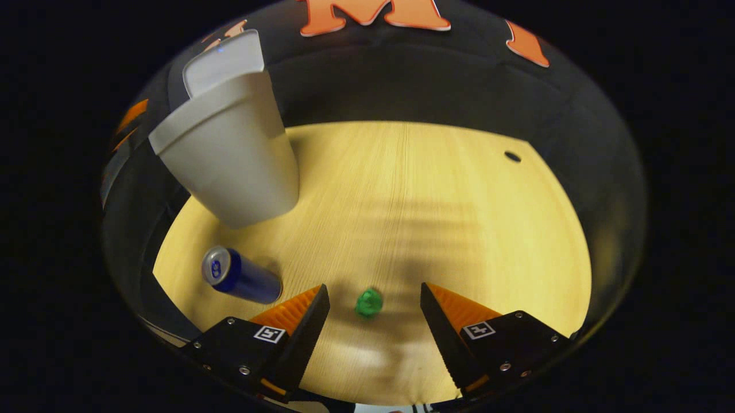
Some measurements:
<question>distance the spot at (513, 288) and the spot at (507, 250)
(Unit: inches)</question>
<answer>Estimated: 2.6 in.</answer>
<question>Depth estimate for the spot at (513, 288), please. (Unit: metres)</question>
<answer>The spot at (513, 288) sits about 0.173 m away.</answer>
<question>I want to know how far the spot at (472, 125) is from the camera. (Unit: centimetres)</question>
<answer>About 42.9 cm from the camera.</answer>
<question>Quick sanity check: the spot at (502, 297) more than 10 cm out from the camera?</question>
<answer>Yes</answer>
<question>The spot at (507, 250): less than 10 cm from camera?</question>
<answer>No</answer>
